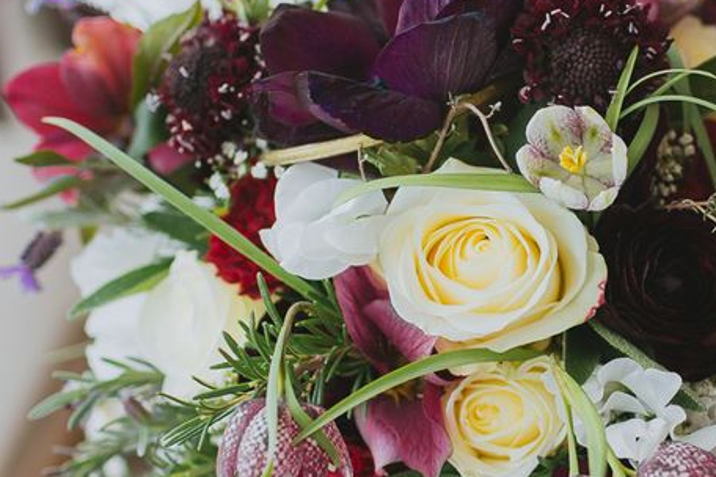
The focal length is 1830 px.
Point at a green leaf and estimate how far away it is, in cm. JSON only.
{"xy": [182, 204], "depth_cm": 49.7}
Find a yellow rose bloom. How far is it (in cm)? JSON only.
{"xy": [487, 265], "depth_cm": 49.3}
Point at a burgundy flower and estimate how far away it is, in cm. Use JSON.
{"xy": [393, 68], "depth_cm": 50.8}
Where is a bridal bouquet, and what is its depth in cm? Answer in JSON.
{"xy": [533, 313], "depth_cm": 49.6}
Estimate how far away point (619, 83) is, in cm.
50.4
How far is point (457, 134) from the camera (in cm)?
52.6
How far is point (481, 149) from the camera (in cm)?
53.8
